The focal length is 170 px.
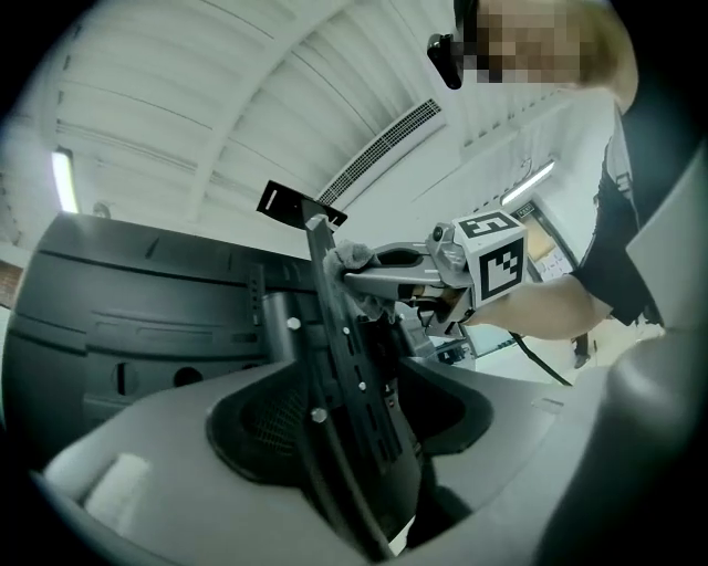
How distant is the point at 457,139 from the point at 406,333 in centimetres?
167.2

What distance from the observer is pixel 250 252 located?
356 mm

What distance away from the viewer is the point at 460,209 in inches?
98.12

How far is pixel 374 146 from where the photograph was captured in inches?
41.55

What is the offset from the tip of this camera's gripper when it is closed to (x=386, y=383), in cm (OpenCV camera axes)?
(5.5, 13.7, 16.6)

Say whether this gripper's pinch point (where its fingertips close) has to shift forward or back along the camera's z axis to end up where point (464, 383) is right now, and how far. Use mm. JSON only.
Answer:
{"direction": "back", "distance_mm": 62}

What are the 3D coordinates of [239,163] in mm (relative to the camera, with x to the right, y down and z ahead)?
(-906, -943, 1030)

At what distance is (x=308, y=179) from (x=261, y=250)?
1.33 meters

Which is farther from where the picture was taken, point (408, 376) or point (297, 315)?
point (297, 315)

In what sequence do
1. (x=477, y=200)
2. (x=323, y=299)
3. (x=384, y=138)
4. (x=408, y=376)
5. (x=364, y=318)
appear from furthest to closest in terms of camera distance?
(x=477, y=200), (x=384, y=138), (x=364, y=318), (x=323, y=299), (x=408, y=376)

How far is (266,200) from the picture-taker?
393 millimetres

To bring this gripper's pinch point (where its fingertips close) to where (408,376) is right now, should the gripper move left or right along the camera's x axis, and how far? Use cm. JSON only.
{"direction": "right", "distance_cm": 2.1}

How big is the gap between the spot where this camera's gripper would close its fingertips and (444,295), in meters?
0.11

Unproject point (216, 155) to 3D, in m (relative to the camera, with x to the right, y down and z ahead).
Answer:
(-1.000, -0.920, 0.851)

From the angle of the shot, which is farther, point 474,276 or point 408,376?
point 474,276

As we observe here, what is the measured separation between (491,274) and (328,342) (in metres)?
0.22

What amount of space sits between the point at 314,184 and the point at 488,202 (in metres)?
3.17

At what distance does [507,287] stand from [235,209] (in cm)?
192.5

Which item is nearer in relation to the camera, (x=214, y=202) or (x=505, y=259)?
(x=505, y=259)

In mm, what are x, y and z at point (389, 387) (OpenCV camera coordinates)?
(71, 204, 280)

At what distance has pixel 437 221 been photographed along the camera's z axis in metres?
2.66

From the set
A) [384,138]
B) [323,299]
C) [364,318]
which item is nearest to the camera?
[323,299]

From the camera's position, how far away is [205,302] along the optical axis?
21.7 cm

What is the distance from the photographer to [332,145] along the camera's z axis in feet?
3.83

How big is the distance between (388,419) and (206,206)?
1968 mm

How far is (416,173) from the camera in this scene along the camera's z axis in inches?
50.96

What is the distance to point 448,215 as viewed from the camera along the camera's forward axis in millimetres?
2564
